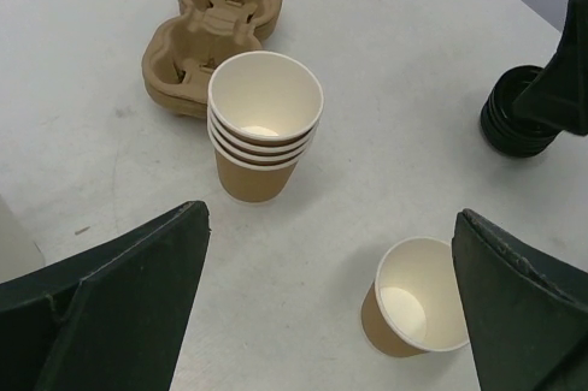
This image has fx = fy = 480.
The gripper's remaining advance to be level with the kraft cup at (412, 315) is 8.5 cm.
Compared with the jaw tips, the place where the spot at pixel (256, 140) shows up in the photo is higher.
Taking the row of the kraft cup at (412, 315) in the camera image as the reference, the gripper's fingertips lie above it.
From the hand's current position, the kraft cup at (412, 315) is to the right.
